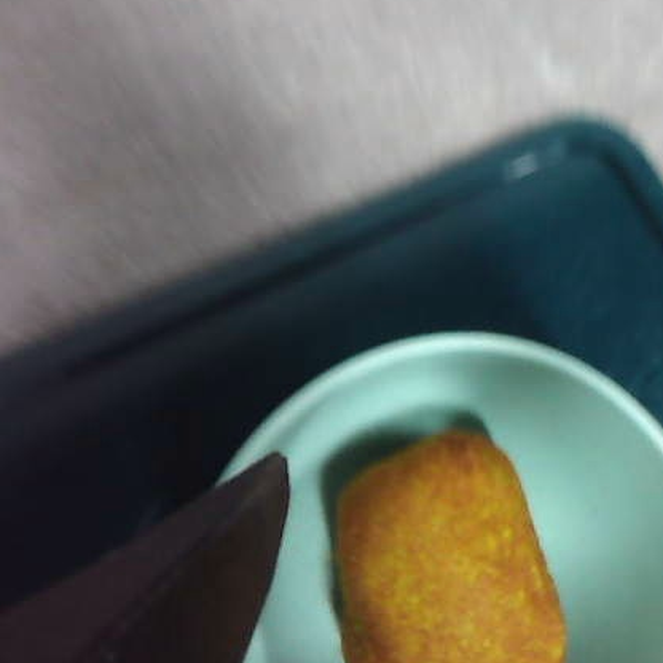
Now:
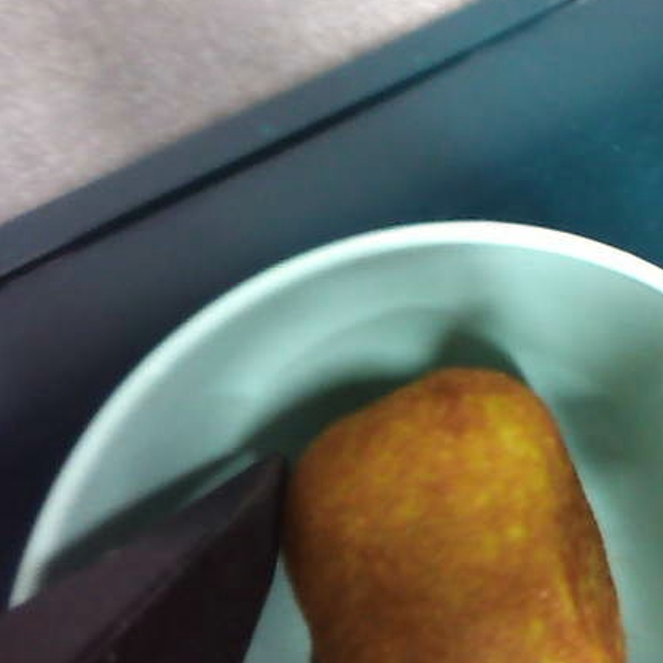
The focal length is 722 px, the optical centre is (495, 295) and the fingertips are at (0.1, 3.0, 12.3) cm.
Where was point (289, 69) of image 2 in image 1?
[313, 207]
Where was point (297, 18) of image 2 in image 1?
[320, 169]
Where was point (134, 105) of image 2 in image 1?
[193, 229]
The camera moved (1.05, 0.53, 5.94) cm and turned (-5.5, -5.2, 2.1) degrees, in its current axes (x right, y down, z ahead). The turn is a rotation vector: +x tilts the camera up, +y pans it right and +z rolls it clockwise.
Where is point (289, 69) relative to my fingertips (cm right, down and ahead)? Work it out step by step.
In image 1: (313, 207)
Lens distortion: small
Without the rotation = (313, 207) rotated by (5.5, 5.2, -2.1) degrees = (375, 143)
Disparity in x = 375 - 289 = 86 px
Pixels from centre = 375 - 495 = -120 px
Depth = (focal length × move right - pixels from centre × move ahead) / disparity = (722 × 1.05 - (-120) × 5.94) / 86 = (758.1 - (-712.8)) / 86 = 1470.9 / 86 = 17.1 cm
Right of the camera = (x - centre x) × depth / focal length = (289 - 495) × 17.1 / 722 = -4.9 cm
Down from the camera = (y - centre y) × depth / focal length = (69 - 295) × 17.1 / 722 = -5.4 cm
From the fingertips = (right, down, depth) - fingertips = (-4.9, -5.4, 17.1) - (0.1, 3.0, 12.3) = (-5.0, -8.4, 4.8) cm
Is that point where the fingertips would close? no
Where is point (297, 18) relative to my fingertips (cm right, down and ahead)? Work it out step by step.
In image 1: (320, 169)
Lens distortion: small
Without the rotation = (320, 169) rotated by (5.5, 5.2, -2.1) degrees = (379, 104)
Disparity in y = 104 - 18 = 86 px
Pixels from centre = 104 - 295 = -191 px
Depth = (focal length × move down - pixels from centre × move ahead) / disparity = (722 × 0.53 - (-191) × 5.94) / 86 = (382.66 - (-1134.54)) / 86 = 1517.2 / 86 = 17.6 cm
Right of the camera = (x - centre x) × depth / focal length = (297 - 495) × 17.6 / 722 = -4.8 cm
Down from the camera = (y - centre y) × depth / focal length = (18 - 295) × 17.6 / 722 = -6.8 cm
From the fingertips = (right, down, depth) - fingertips = (-4.8, -6.8, 17.6) - (0.1, 3.0, 12.3) = (-4.9, -9.8, 5.3) cm
Is that point where the fingertips would close? no
